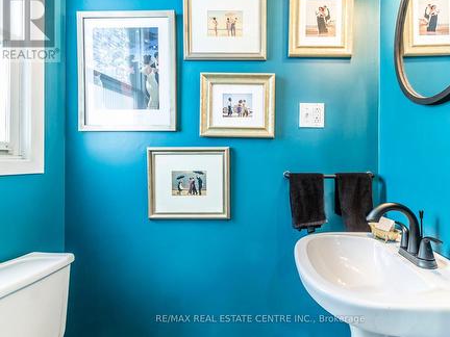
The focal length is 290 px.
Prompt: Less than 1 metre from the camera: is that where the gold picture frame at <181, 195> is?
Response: Nope

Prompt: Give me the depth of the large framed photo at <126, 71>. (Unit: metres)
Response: Its depth is about 1.35 metres.

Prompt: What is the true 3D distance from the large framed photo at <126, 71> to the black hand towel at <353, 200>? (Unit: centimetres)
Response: The distance is about 119 centimetres.

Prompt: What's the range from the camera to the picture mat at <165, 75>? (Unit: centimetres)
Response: Depth: 135 centimetres.

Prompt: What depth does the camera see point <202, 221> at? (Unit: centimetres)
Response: Roughly 136 centimetres from the viewpoint.

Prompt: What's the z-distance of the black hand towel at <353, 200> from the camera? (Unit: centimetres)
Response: It's about 130 centimetres away.

